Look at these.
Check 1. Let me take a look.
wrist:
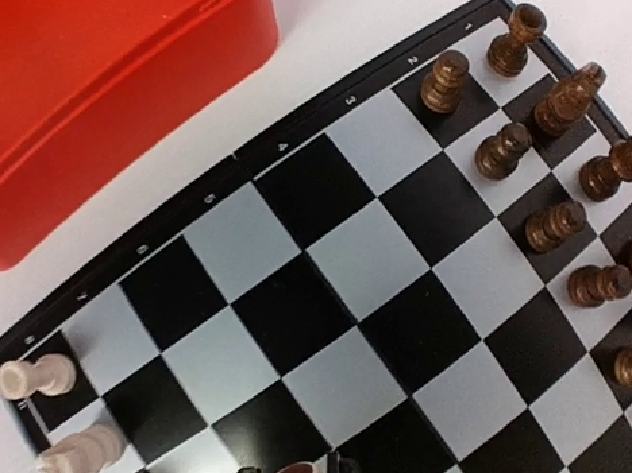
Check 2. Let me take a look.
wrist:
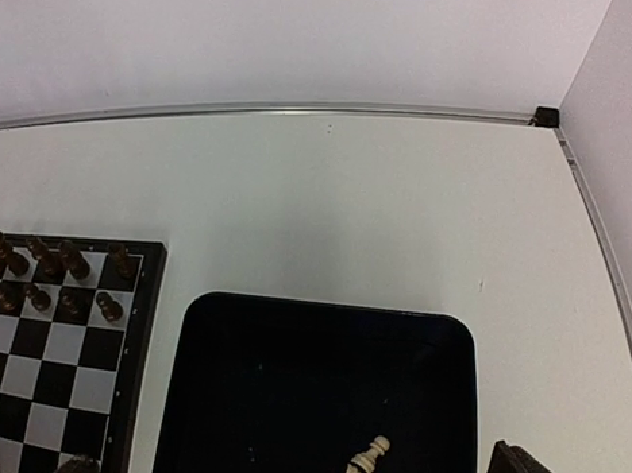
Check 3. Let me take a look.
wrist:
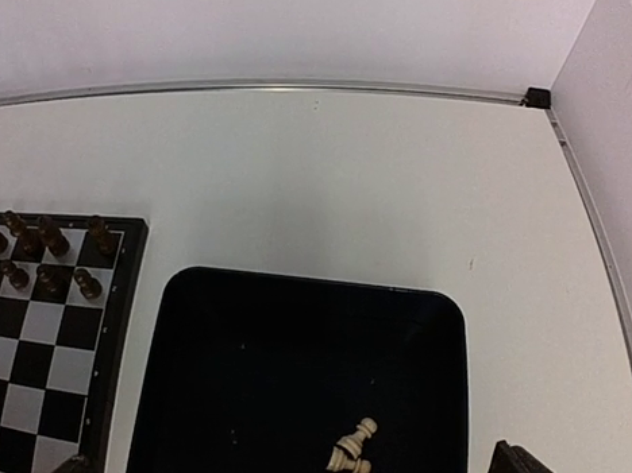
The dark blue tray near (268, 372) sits 30 cm from the camera.
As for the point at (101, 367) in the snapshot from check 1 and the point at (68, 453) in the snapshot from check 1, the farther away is the point at (101, 367) in the snapshot from check 1.
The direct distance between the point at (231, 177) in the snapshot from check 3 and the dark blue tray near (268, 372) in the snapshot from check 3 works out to 17 cm.
